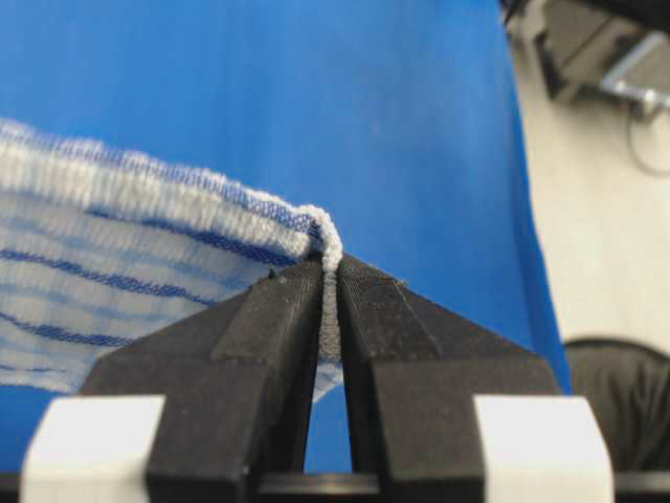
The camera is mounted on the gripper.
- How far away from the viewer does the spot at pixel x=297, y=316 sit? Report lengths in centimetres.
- 11.3 cm or so.
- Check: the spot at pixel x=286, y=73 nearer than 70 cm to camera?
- Yep.
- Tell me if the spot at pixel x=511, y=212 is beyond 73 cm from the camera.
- Nope.
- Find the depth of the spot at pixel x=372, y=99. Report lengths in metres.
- About 0.393 m.
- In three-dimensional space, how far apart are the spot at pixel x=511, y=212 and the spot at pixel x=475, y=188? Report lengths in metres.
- Estimated: 0.026 m.
